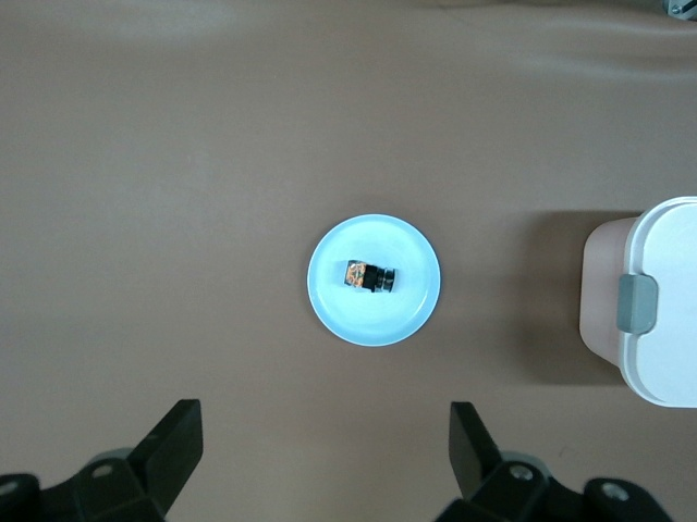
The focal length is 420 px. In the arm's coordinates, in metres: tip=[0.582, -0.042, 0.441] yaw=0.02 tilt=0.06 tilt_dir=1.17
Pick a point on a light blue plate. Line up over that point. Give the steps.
Light blue plate: pixel (339, 310)
Going straight down, the gripper lands at: (338, 297)
Offset right in the image ≈ 0.001 m
Offset up in the image ≈ -0.018 m
Image right, in the arm's axes = (cos(yaw), sin(yaw)) = (cos(0.02), sin(0.02)) = (1.000, 0.020)
Image up, in the arm's axes = (-sin(yaw), cos(yaw)) = (-0.020, 1.000)
Move = offset right × image right + offset up × image up = 0.001 × (1.000, 0.020) + (-0.018) × (-0.020, 1.000) = (0.001, -0.018) m
New position = tip + move = (0.582, -0.042) + (0.001, -0.018) = (0.583, -0.060) m
Distance to move = √(0.001² + (-0.018)²) = 0.018 m
Lined up already (within 0.02 m)? 0.018 < 0.02, so yes
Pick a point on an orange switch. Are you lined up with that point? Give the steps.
Orange switch: pixel (369, 277)
Going straight down, the gripper lands at: (338, 297)
Offset right in the image ≈ 0.044 m
Offset up in the image ≈ 0.029 m
Image right, in the arm's axes = (cos(yaw), sin(yaw)) = (cos(0.02), sin(0.02)) = (1.000, 0.020)
Image up, in the arm's axes = (-sin(yaw), cos(yaw)) = (-0.020, 1.000)
Move = offset right × image right + offset up × image up = 0.044 × (1.000, 0.020) + 0.029 × (-0.020, 1.000) = (0.043, 0.030) m
New position = tip + move = (0.582, -0.042) + (0.043, 0.030) = (0.625, -0.012) m
Distance to move = √(0.043² + 0.030²) = 0.052 m
Lined up (within 0.02 m)? 0.052 ≥ 0.02, so no
